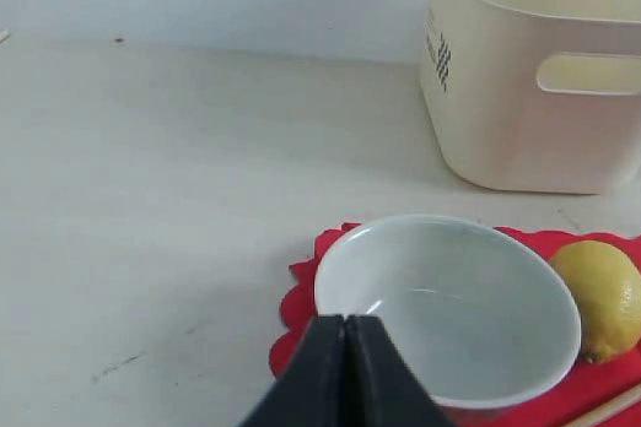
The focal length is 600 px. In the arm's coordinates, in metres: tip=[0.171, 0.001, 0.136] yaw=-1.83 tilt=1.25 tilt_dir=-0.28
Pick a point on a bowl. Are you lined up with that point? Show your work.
Bowl: pixel (456, 301)
Going straight down, the gripper lands: below the image
Error right in the image ≈ 0.074 m
Error up in the image ≈ 0.160 m
Image right, in the arm's axes = (cos(yaw), sin(yaw)) = (cos(-1.83), sin(-1.83)) = (-0.256, -0.967)
Image up, in the arm's axes = (-sin(yaw), cos(yaw)) = (0.967, -0.256)
Move = error right · image right + error up · image up = 0.074 · (-0.256, -0.967) + 0.160 · (0.967, -0.256) = (0.136, -0.113) m
Target = tip + move = (0.171, 0.001) + (0.136, -0.113) = (0.307, -0.112) m
Length of the move = √(0.136² + (-0.113)²) = 0.177 m
Lined up (within 0.02 m)? 0.177 ≥ 0.02, so no
